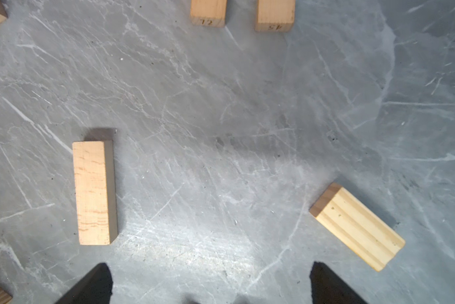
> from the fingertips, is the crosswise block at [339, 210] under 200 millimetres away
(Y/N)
Y.
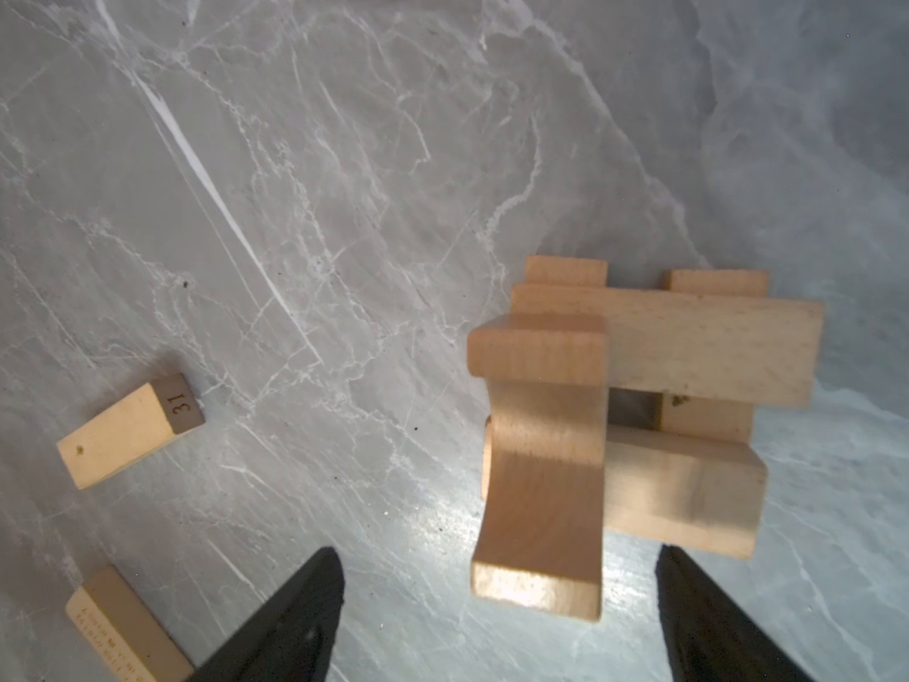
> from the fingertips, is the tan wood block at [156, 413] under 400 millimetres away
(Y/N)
Y.
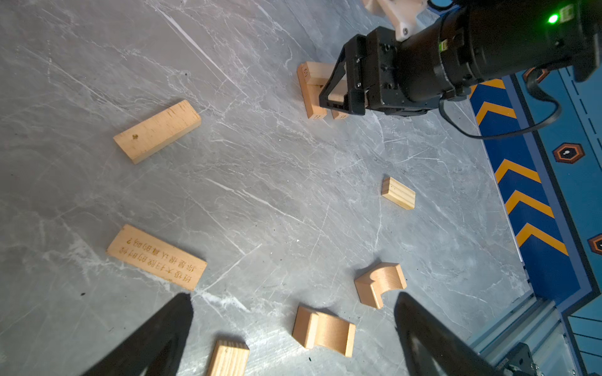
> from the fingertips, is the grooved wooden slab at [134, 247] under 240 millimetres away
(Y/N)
Y.
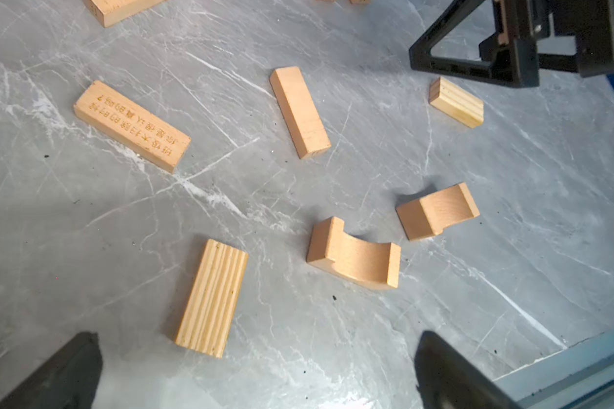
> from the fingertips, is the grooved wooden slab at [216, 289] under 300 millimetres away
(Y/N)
Y.
